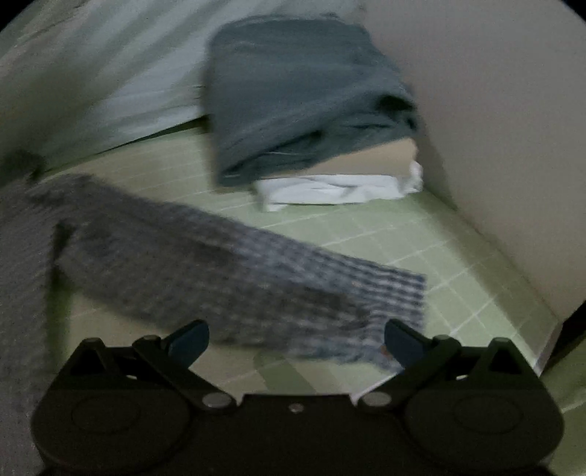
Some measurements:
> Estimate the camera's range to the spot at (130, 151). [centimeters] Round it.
Close to 39 centimeters.
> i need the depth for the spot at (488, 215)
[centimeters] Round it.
Its depth is about 30 centimeters.
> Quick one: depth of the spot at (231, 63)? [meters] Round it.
It's roughly 0.24 meters from the lens.
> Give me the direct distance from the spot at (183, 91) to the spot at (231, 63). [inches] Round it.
Estimated: 8 inches.
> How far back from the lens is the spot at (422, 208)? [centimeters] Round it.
Roughly 33 centimeters from the viewpoint.
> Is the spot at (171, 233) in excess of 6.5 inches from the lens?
yes
